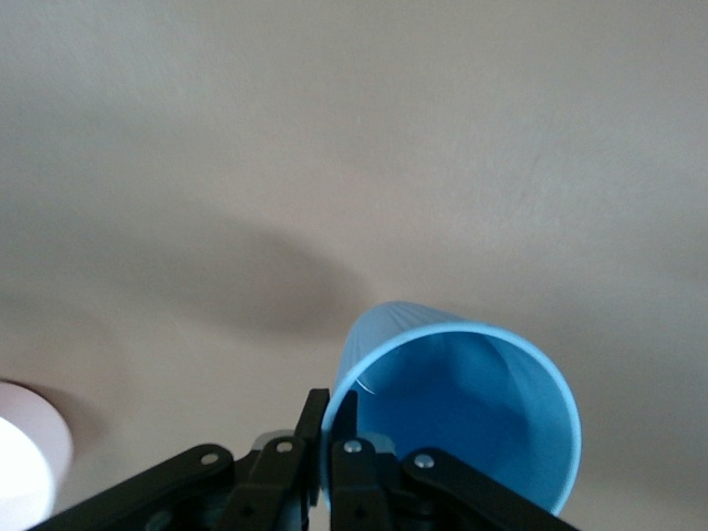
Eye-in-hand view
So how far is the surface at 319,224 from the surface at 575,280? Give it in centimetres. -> 18.7 centimetres.
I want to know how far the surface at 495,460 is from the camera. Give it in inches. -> 6.4 inches.
